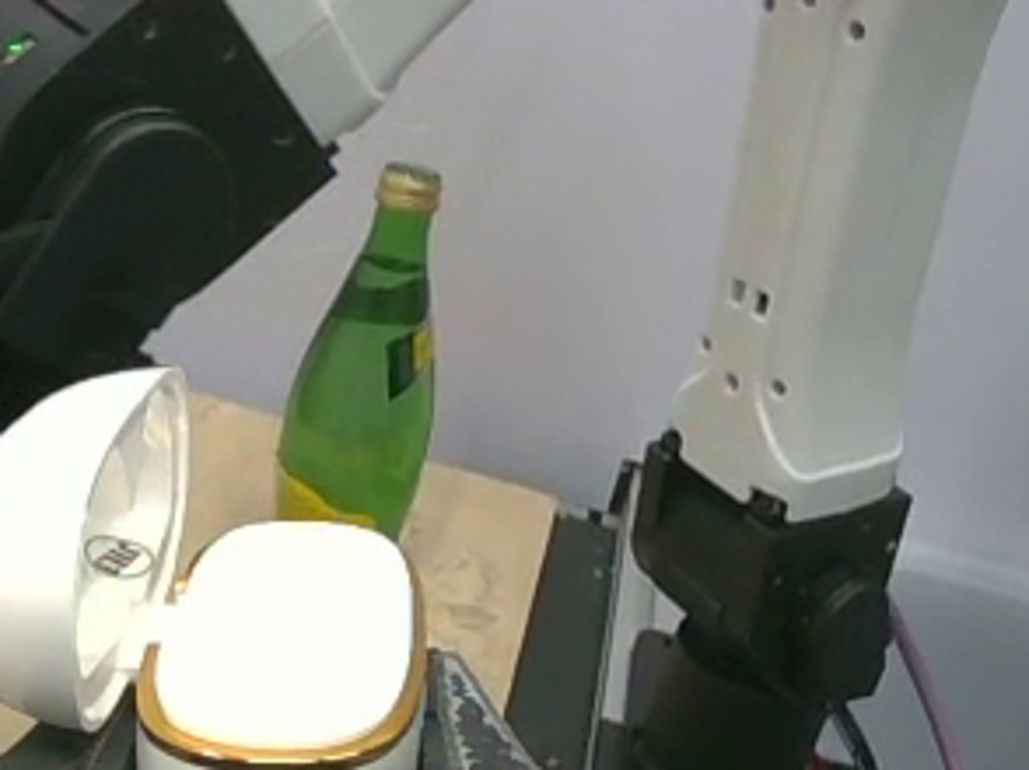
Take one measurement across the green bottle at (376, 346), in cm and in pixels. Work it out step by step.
Physical size ≈ 5.2 cm
Edges: (317, 335), (430, 357)
Apparent size = √((430 − 317)² + (357 − 335)²) = 115 px
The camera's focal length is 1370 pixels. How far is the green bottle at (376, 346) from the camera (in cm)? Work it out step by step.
Depth = focal length × physical size / apparent size = 1370 × 5.2 / 115 = 61.9 cm
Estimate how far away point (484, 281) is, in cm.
77.7
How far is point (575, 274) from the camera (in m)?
0.764
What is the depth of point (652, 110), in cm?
72.1
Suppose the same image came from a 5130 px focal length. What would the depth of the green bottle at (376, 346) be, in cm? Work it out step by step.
Depth = focal length × physical size / apparent size = 5130 × 5.2 / 115 = 232.0 cm
